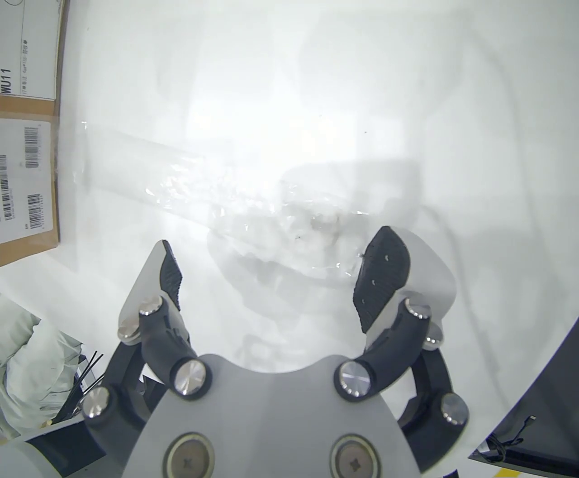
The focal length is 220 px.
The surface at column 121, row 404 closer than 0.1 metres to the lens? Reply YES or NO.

YES

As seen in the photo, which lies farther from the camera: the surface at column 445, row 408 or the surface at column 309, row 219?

The surface at column 309, row 219

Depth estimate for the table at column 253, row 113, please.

About 0.118 metres

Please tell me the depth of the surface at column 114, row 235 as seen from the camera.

About 0.180 metres

